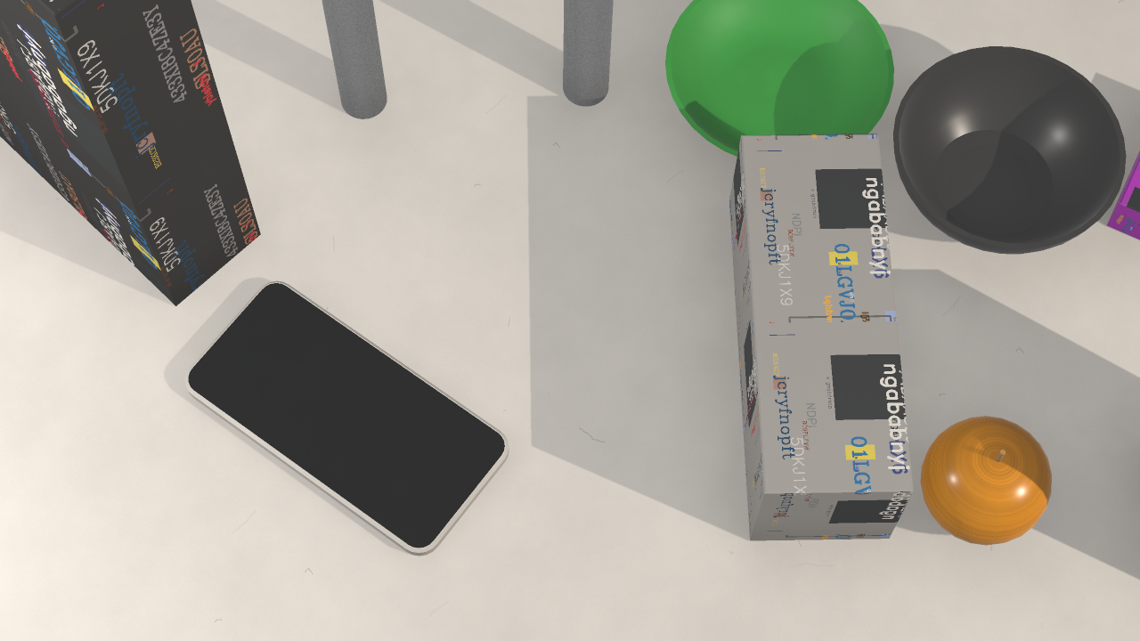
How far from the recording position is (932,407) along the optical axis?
98.2 cm

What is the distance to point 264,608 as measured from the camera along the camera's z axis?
935mm

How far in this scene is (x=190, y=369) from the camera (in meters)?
0.98

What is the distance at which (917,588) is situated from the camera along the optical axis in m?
0.94

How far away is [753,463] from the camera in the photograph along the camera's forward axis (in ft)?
3.06

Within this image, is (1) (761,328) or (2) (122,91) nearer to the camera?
(2) (122,91)

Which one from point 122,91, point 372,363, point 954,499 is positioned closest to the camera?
point 122,91

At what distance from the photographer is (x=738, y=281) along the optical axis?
986 mm

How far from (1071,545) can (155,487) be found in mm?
455

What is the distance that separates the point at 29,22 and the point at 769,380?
0.37 metres

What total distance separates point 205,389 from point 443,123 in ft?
0.65

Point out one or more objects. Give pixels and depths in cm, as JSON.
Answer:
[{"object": "box", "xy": [818, 339], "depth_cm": 91.9}]

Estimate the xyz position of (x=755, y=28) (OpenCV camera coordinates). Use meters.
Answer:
(0.103, -0.162, 1.069)

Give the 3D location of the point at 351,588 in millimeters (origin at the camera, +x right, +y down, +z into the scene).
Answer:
(-107, 130, 940)

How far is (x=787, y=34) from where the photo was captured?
1.07 m

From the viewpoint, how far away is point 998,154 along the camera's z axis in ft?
3.41

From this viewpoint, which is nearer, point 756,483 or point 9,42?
point 9,42

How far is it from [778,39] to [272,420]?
13.79 inches
